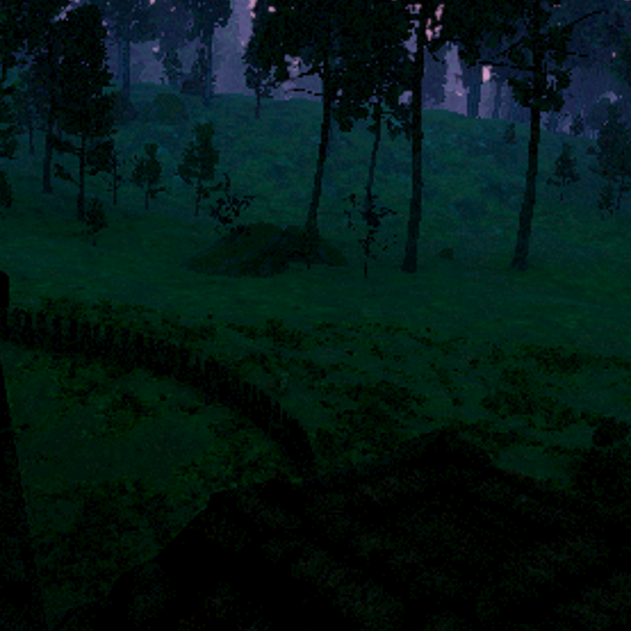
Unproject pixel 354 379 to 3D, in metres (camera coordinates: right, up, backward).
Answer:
(1.69, -2.74, -30.67)

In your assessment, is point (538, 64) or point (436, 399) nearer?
point (436, 399)

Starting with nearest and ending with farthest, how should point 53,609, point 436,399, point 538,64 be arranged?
point 53,609, point 436,399, point 538,64

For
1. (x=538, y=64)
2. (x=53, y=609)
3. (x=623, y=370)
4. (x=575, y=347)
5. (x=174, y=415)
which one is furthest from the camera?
(x=538, y=64)

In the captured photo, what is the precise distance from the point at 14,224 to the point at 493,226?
4485 cm

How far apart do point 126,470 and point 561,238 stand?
57.9m

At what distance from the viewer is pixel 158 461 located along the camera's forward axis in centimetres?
2315

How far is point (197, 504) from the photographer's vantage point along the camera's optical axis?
21.4 meters

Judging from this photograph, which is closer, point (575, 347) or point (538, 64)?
point (575, 347)

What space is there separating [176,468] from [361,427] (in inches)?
245

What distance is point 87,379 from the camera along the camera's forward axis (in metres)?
26.2

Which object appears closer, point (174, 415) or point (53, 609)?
point (53, 609)

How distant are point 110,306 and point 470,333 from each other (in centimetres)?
1856

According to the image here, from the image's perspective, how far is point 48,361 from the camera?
88.5 ft

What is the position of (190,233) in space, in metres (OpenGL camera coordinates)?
(-10.61, 6.93, -64.46)

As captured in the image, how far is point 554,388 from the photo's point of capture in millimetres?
31659

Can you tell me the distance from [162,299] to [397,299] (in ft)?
47.3

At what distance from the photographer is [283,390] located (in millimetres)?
26479

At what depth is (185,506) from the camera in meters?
21.5

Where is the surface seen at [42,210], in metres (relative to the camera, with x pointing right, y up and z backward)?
(-22.56, 8.57, -63.59)

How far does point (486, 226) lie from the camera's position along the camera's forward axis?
249 ft

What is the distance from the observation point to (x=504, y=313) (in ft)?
146

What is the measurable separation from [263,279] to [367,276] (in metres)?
8.13
